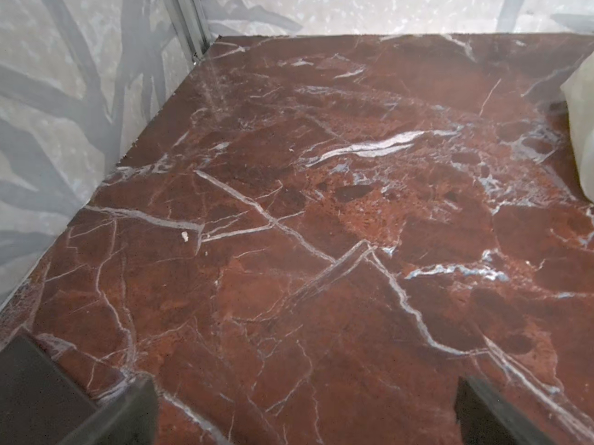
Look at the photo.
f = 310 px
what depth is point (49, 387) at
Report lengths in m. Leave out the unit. 0.168
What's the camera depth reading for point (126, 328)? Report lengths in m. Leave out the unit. 0.184
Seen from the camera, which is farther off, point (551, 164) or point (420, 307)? point (551, 164)
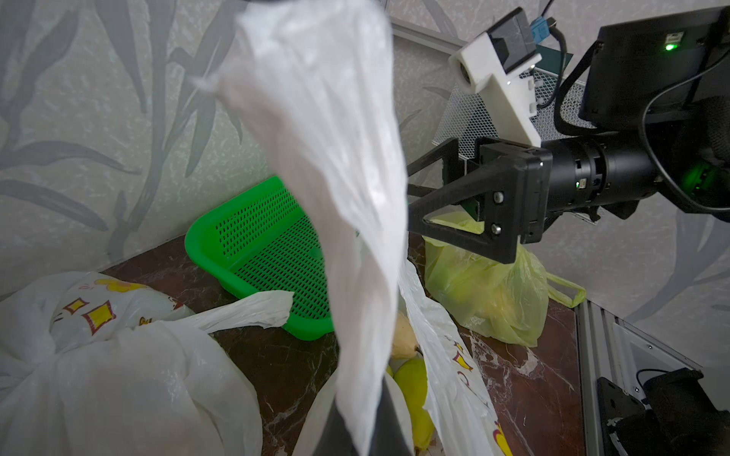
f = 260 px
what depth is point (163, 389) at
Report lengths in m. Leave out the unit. 0.208
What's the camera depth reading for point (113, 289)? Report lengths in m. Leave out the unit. 0.251
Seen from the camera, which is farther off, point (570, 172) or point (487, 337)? point (487, 337)
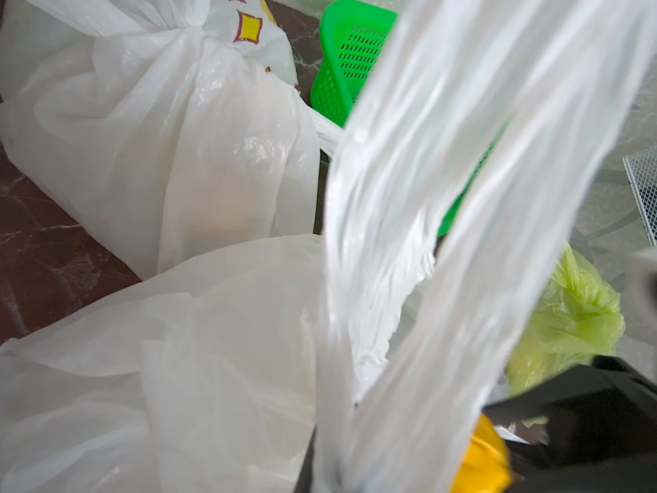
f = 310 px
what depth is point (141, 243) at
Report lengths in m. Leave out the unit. 0.227
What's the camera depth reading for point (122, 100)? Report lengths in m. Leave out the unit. 0.183
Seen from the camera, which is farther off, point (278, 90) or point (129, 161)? point (278, 90)
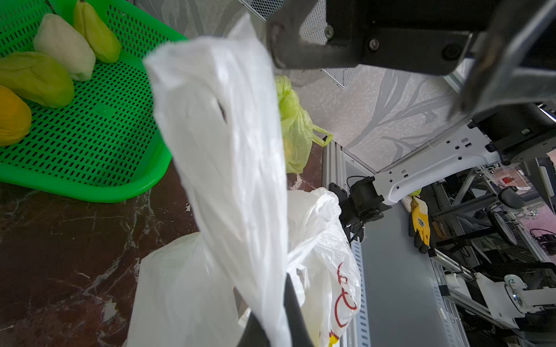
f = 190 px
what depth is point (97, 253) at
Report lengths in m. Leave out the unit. 0.262
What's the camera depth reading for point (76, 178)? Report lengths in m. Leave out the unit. 0.284
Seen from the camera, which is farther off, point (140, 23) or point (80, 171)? point (140, 23)
